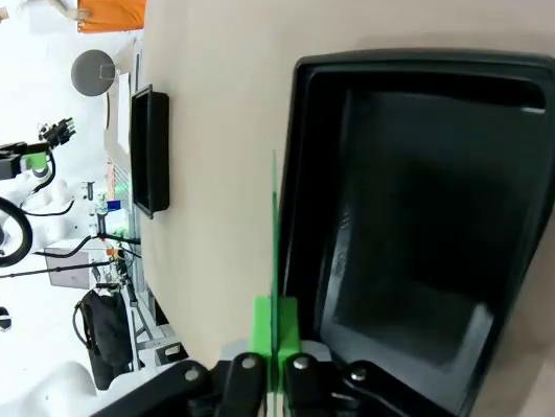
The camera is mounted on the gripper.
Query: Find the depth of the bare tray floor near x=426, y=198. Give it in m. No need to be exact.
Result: 0.16 m
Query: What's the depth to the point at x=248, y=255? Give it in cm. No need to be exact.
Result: 32 cm
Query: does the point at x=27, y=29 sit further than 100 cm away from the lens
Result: yep
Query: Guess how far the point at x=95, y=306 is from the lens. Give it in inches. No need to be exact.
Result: 67 in
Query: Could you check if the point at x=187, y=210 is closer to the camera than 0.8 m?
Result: yep
